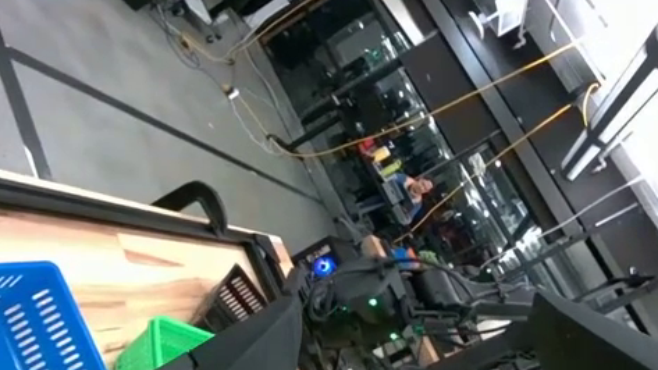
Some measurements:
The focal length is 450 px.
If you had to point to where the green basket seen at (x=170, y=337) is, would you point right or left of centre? Left.
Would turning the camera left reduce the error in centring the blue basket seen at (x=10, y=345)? Yes.
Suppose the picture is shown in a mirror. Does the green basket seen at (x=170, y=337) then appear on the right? Yes.
